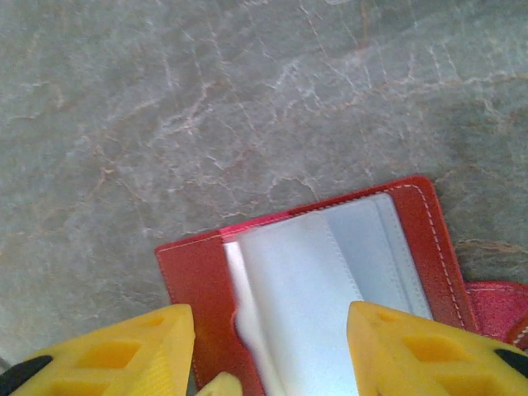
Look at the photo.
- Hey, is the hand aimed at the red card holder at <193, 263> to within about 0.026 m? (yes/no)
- no
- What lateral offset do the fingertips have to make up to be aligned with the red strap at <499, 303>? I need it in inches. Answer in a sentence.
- The off-center distance of the red strap at <499, 303> from the gripper centerline is 3.1 in to the right.
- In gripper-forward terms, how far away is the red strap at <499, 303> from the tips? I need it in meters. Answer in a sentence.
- Depth-wise, along the approach, the red strap at <499, 303> lies in front of the fingers by 0.012 m.
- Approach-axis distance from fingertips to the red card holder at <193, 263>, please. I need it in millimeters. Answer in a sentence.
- The forward offset of the red card holder at <193, 263> from the gripper's fingertips along the gripper's pointing direction is 78 mm.
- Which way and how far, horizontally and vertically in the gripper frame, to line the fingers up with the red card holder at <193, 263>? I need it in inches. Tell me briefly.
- You'd move 1.7 in to the left and 1.6 in down.
